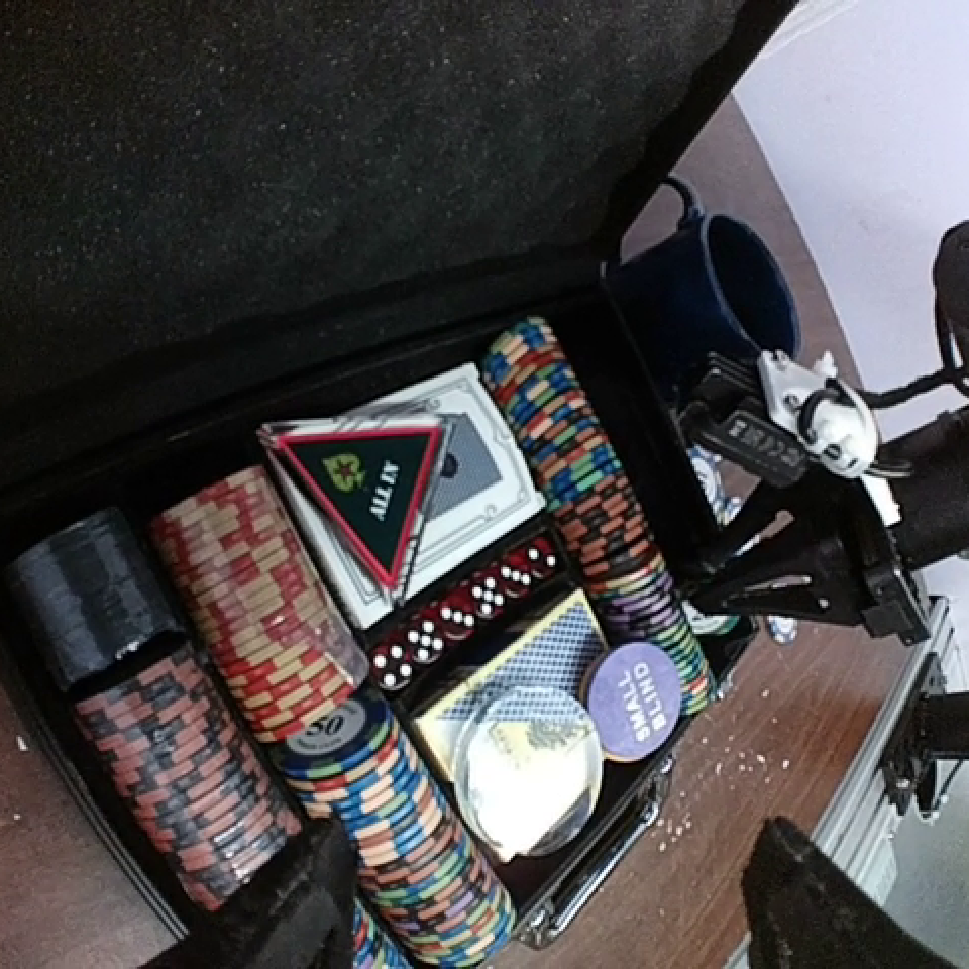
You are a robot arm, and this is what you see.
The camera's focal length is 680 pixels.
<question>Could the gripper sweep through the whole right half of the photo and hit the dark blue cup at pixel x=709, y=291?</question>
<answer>yes</answer>
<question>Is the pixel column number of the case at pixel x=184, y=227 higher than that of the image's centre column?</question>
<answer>no</answer>
